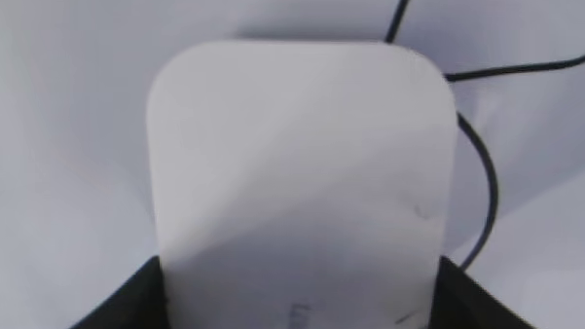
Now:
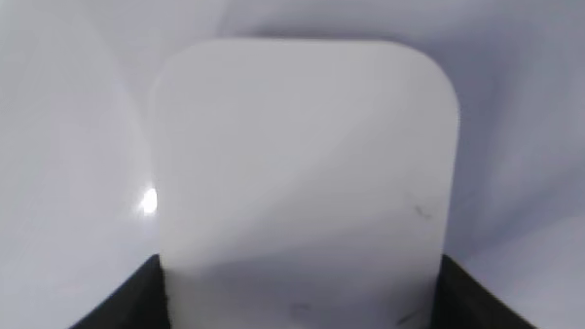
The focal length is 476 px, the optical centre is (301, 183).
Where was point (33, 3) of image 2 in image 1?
out of view
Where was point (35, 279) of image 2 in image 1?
out of view
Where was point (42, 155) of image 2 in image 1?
out of view
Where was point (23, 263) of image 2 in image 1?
out of view
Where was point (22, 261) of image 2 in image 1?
out of view
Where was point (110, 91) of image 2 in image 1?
out of view
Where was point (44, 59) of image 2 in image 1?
out of view
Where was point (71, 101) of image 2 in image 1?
out of view
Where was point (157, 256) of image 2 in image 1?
on the gripper
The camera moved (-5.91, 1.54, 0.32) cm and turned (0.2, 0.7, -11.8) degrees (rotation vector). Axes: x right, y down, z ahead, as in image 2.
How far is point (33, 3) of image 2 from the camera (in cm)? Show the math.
Same point in image 1: out of view, so can't triangulate
Depth by eye ≈ 11.8 cm
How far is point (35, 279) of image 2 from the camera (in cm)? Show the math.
Same point in image 1: out of view, so can't triangulate
Depth by eye ≈ 15.8 cm
